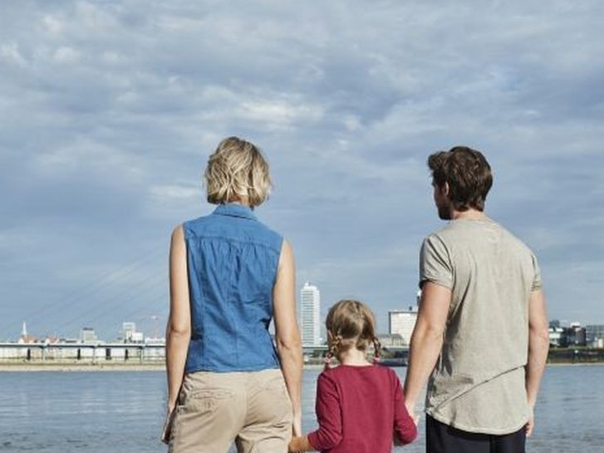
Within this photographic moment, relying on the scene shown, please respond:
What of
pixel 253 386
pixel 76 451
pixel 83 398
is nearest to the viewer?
pixel 253 386

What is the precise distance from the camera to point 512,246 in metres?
4.83

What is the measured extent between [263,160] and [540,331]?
1597mm

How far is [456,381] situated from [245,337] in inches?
41.8

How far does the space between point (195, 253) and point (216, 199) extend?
322 millimetres

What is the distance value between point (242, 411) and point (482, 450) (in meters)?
1.19

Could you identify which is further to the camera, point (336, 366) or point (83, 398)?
point (83, 398)

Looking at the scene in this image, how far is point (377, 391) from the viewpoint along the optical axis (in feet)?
14.3

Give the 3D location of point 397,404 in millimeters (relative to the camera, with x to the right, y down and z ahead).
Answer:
(422, 790, 4443)

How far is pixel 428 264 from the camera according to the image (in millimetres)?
4705

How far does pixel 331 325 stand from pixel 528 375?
1.14 m

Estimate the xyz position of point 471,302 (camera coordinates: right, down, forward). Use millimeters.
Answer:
(772, 355, 4670)

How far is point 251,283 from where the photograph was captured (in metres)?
4.25

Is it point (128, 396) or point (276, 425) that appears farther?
point (128, 396)

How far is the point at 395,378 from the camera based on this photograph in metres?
4.19

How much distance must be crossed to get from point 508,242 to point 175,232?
5.25 feet

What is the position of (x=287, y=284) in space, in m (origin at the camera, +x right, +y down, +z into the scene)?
(-0.06, 0.25, 4.34)

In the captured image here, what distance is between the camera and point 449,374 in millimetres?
4664

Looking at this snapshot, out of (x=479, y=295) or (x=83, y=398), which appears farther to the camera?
(x=83, y=398)

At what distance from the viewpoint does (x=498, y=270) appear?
4.75m

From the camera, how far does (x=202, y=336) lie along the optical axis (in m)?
4.21

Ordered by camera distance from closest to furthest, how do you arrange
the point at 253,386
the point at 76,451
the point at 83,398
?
the point at 253,386
the point at 76,451
the point at 83,398

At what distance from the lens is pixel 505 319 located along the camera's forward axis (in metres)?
4.73
